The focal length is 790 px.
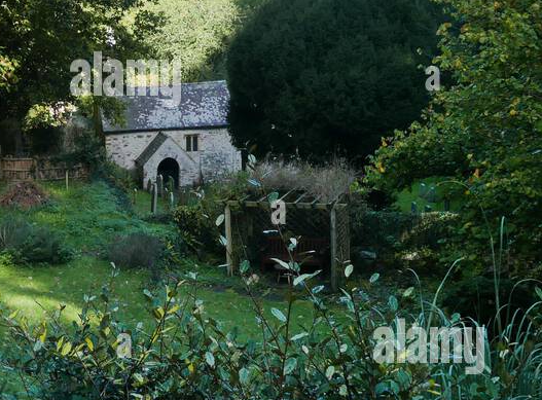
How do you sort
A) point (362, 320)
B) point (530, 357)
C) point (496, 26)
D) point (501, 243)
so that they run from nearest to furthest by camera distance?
point (362, 320) → point (530, 357) → point (501, 243) → point (496, 26)

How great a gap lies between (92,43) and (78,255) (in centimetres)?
763

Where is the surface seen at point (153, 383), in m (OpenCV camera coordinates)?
(-0.48, 0.73, 3.24)

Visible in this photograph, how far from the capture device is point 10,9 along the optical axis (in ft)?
55.7

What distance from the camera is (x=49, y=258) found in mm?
13956

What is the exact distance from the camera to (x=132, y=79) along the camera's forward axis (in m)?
36.7

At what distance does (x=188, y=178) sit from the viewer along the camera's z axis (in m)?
36.2

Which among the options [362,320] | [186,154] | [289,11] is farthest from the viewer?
[186,154]

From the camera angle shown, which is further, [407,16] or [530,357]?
[407,16]

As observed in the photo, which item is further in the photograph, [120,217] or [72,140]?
[72,140]

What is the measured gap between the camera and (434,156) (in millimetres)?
9619

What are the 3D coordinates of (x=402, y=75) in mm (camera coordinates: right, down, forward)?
(3104, -3036, 19860)

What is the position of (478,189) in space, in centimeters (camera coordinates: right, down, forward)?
(179, -11, 749)

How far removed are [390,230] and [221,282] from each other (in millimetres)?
3078

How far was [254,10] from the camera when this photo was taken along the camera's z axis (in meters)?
23.3

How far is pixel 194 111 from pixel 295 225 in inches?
938

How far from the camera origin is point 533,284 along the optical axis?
26.3ft

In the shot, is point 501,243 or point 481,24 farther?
point 481,24

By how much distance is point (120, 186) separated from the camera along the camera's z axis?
1015 inches

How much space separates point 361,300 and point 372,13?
18691mm

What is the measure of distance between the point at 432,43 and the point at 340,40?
2.27 metres

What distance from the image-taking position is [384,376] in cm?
311

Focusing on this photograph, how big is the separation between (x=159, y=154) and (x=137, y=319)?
87.8 feet
